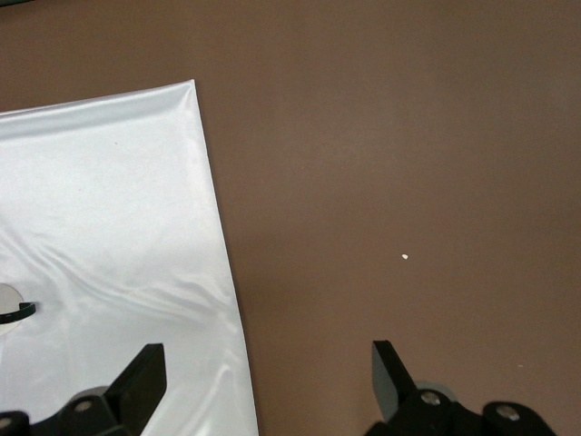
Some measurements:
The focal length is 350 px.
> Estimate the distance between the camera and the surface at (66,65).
about 57.5 cm
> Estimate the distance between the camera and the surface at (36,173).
about 58.7 cm
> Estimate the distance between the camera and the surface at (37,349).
about 61.5 cm
